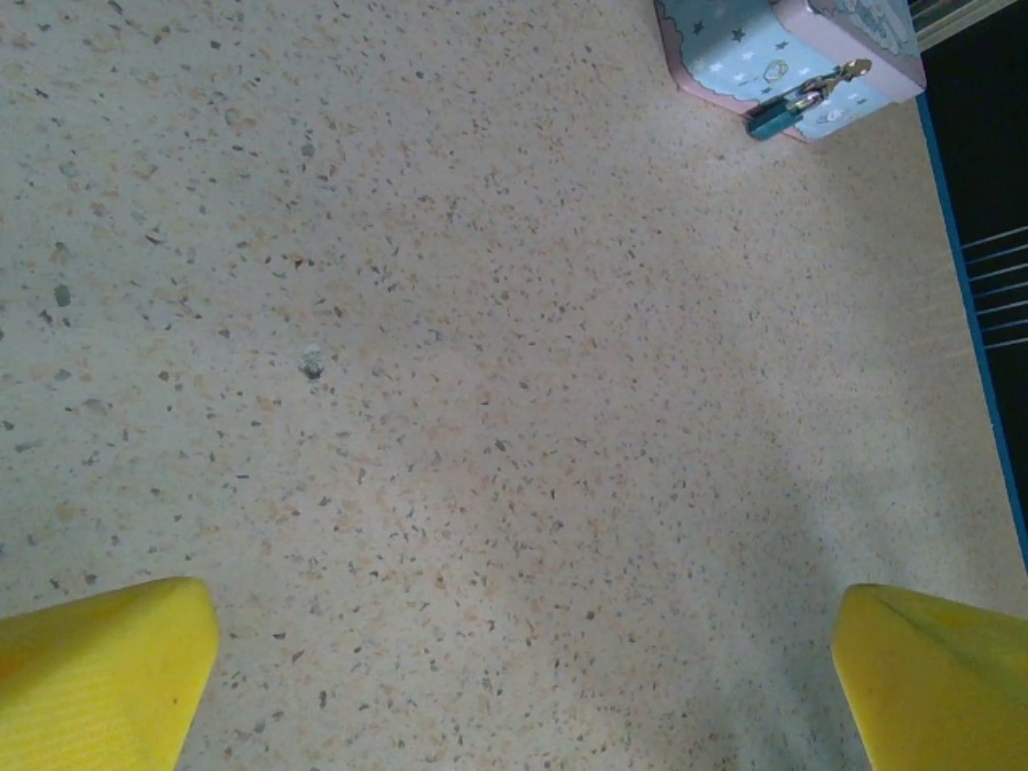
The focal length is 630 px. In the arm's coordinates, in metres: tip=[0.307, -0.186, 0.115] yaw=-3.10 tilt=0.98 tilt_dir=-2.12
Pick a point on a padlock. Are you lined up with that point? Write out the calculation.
Padlock: pixel (786, 110)
Going straight down, the gripper lands at: (282, 592)
Error right in the picture ≈ 0.258 m
Error up in the picture ≈ 0.272 m
Picture right, in the arm's axes = (cos(yaw), sin(yaw)) = (cos(-3.10), sin(-3.10)) = (-0.999, -0.042)
Picture up, in the arm's axes = (-sin(yaw), cos(yaw)) = (0.042, -0.999)
Move = error right × picture right + error up × picture up = 0.258 × (-0.999, -0.042) + 0.272 × (0.042, -0.999) = (-0.246, -0.283) m
Target = tip + move = (0.307, -0.186) + (-0.246, -0.283) = (0.061, -0.469) m
Distance to move = √((-0.246)² + (-0.283)²) = 0.375 m
Lined up (within 0.02 m)? 0.375 ≥ 0.02, so no
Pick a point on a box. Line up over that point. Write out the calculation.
Box: pixel (744, 40)
Going straight down, the gripper lands at: (282, 592)
Error right in the picture ≈ 0.186 m
Error up in the picture ≈ 0.265 m
Picture right, in the arm's axes = (cos(yaw), sin(yaw)) = (cos(-3.10), sin(-3.10)) = (-0.999, -0.042)
Picture up, in the arm's axes = (-sin(yaw), cos(yaw)) = (0.042, -0.999)
Move = error right × picture right + error up × picture up = 0.186 × (-0.999, -0.042) + 0.265 × (0.042, -0.999) = (-0.175, -0.273) m
Target = tip + move = (0.307, -0.186) + (-0.175, -0.273) = (0.132, -0.459) m
Distance to move = √((-0.175)² + (-0.273)²) = 0.324 m
Lined up to begin with (within 0.02 m)? 0.324 ≥ 0.02, so no
